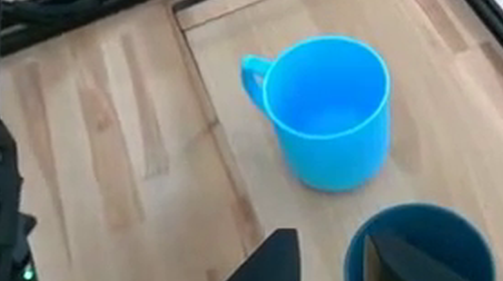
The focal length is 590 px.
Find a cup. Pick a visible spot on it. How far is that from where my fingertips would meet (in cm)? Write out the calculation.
Where the fingertips would meet: at (348, 257), depth ~ 10.9 cm
Cup: at (318, 89), depth ~ 44.7 cm
Ahead = object depth - fingertip depth = 44.7 - 10.9 = 33.8 cm
Right of the fingertips ~ 1.0 cm
Down from the fingertips ~ -6.9 cm
Total distance = sqrt(ahead**2 + right**2 + down**2) = sqrt(33.8**2 + 1.0**2 + (-6.9)**2) = 34.5 cm
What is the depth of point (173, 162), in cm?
67.9
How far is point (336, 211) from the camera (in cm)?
45.1
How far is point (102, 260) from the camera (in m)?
0.627
